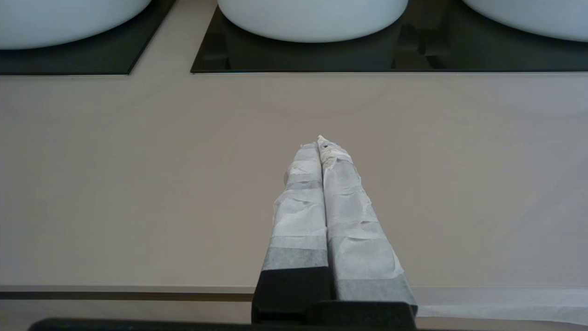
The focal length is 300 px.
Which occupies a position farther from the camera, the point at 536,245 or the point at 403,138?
the point at 403,138

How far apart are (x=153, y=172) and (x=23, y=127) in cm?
18.1

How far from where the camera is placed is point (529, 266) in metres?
0.218

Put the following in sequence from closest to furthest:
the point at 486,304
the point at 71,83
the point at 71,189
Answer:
the point at 486,304
the point at 71,189
the point at 71,83

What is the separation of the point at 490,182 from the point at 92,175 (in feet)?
1.215

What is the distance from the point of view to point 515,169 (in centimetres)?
27.2

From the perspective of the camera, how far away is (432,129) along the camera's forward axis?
0.307 meters

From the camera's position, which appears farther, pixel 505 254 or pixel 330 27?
pixel 330 27

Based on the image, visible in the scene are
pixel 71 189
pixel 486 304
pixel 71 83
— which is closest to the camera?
pixel 486 304

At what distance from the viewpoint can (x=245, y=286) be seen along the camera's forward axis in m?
0.216

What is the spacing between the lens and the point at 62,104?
35.4cm

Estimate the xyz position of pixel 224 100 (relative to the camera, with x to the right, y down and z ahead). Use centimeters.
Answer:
(-8.0, -7.6, 34.7)

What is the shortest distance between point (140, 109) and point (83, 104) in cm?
7.3

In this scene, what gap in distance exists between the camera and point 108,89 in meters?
0.368

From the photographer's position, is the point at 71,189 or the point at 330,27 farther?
the point at 330,27

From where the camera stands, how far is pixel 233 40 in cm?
42.7

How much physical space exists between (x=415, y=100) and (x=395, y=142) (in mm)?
74

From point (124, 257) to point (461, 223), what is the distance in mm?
271

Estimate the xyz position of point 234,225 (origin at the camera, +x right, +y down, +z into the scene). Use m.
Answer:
(-0.049, 0.049, 0.247)

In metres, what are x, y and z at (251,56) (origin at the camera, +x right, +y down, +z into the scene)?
(-0.056, -0.146, 0.400)

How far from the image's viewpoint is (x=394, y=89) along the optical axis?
34.8cm

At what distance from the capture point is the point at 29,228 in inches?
9.96

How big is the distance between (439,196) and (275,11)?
0.301 m
